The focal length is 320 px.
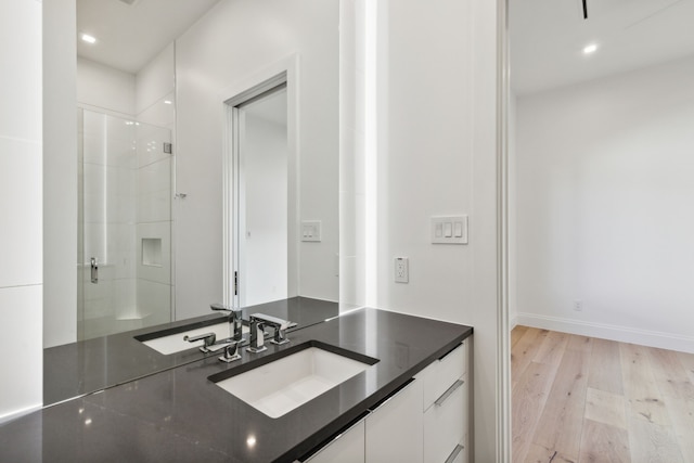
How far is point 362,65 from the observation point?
63.1 inches

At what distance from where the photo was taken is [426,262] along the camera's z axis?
140 centimetres

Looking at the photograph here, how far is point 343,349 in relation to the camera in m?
1.05

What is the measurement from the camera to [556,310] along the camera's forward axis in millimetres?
3662

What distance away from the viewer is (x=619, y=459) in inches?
65.5

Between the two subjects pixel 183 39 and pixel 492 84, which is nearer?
pixel 183 39

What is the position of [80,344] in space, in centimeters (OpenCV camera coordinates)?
(-62, 26, 75)

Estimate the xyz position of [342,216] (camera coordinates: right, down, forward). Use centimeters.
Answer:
(-2, -7, 154)

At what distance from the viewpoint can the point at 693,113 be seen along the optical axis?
298cm

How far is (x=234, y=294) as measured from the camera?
1.09 metres

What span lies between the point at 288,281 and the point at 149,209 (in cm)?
65

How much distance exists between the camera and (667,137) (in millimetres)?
3086

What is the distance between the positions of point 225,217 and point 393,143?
856mm

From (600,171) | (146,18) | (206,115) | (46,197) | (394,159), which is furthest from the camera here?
(600,171)

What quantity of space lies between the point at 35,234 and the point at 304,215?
0.89 m

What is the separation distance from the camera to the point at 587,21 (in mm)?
2498

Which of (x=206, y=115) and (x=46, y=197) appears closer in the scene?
(x=46, y=197)

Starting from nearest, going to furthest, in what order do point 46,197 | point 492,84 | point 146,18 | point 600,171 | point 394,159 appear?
point 46,197 → point 146,18 → point 492,84 → point 394,159 → point 600,171

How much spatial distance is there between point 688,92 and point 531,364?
116 inches

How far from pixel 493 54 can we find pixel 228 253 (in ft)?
3.98

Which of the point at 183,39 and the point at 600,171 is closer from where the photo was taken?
the point at 183,39

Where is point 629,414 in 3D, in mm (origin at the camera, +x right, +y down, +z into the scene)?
(1794, 1164, 2029)

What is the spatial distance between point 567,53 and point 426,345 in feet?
10.8
